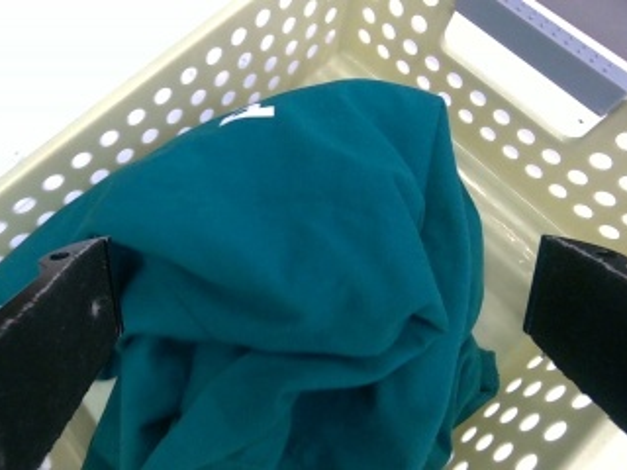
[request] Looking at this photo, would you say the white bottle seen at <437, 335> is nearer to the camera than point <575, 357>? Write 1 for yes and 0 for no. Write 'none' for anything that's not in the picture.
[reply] none
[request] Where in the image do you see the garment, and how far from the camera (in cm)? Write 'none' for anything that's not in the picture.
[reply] <292, 243>, 14.9 cm
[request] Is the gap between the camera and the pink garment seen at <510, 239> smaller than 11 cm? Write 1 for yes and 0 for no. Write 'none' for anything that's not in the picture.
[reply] none
